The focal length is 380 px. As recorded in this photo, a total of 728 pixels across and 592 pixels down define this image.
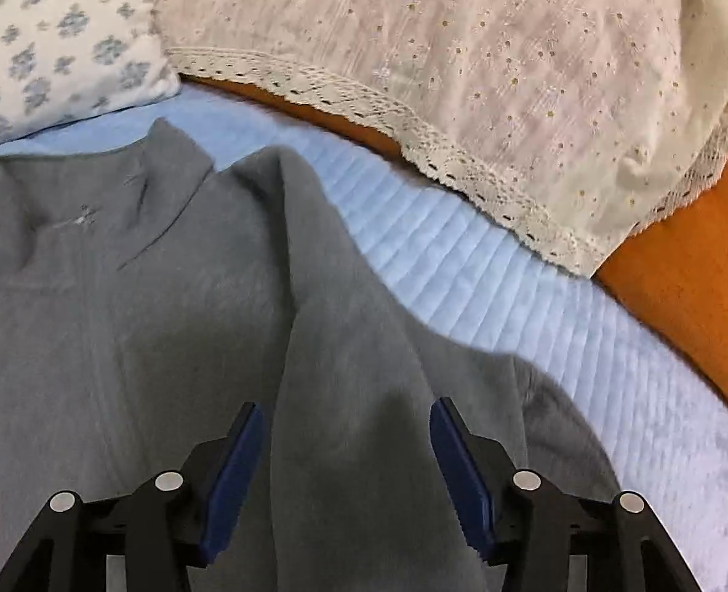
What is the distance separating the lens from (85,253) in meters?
0.213

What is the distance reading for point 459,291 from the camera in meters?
0.306

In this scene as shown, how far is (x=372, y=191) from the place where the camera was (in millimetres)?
353

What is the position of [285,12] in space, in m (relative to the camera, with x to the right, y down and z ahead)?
(-0.075, -0.295, 0.306)

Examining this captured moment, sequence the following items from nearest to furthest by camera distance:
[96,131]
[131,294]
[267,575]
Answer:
1. [267,575]
2. [131,294]
3. [96,131]

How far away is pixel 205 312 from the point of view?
22.1cm

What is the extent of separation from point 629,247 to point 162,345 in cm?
42.9

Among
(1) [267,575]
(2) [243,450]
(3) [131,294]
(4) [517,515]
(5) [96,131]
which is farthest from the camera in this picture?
(5) [96,131]

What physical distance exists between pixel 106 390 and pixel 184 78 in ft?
1.316

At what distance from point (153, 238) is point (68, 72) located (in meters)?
0.260

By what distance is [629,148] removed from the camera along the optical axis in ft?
0.897

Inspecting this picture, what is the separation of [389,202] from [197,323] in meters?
0.210

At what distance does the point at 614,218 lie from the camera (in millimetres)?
321

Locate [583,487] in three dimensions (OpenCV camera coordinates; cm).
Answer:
(16.0, 13.4, 21.3)

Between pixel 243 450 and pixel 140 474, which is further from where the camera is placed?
pixel 140 474

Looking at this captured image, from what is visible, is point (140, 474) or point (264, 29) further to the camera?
point (264, 29)

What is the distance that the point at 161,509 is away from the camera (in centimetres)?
5.9

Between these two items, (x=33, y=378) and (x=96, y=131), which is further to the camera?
(x=96, y=131)

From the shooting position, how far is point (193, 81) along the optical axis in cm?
38.2

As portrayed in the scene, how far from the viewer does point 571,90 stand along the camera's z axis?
273 millimetres

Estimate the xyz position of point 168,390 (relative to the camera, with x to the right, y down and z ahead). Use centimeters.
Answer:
(-10.7, 5.2, 18.4)

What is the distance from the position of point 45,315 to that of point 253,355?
0.143 metres

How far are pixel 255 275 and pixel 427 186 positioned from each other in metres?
0.214
